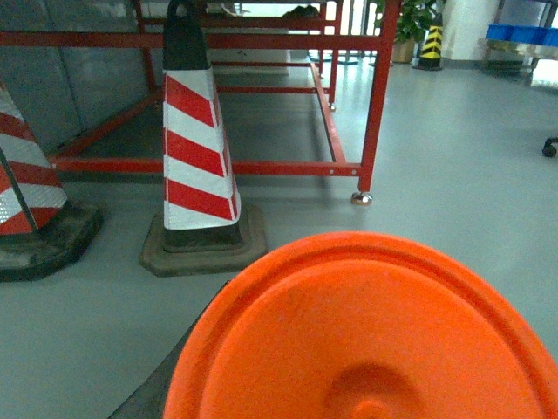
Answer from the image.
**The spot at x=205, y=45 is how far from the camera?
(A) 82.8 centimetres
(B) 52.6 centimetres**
A

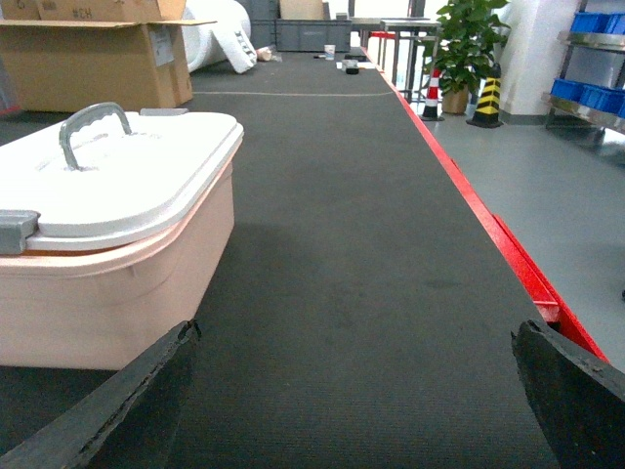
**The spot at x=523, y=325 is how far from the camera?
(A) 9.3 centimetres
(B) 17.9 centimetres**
A

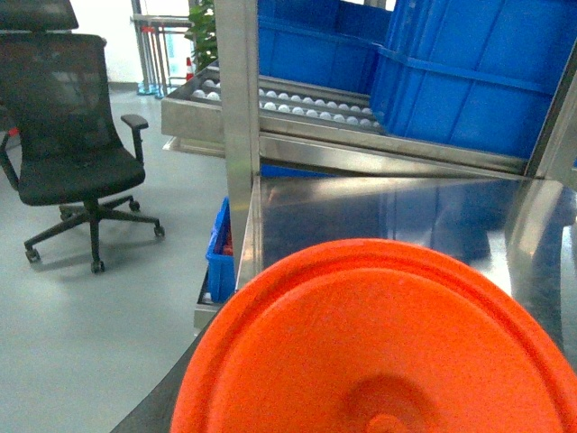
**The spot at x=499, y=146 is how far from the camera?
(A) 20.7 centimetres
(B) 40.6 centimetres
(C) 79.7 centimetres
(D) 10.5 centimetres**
C

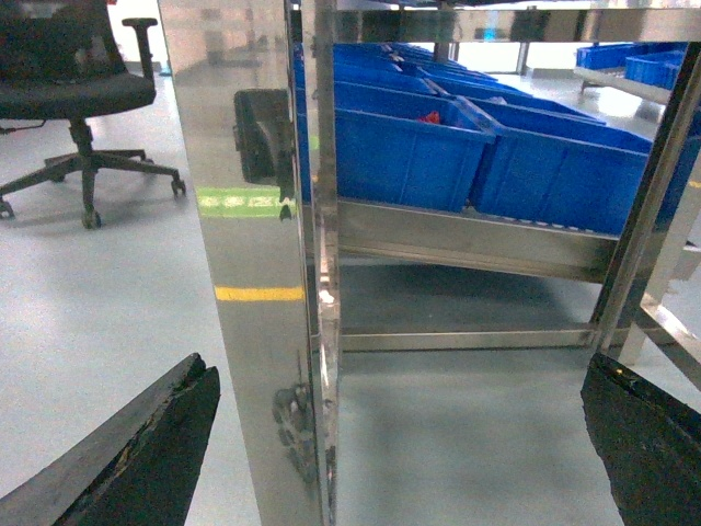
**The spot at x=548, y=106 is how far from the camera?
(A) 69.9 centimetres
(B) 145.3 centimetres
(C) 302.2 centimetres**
B

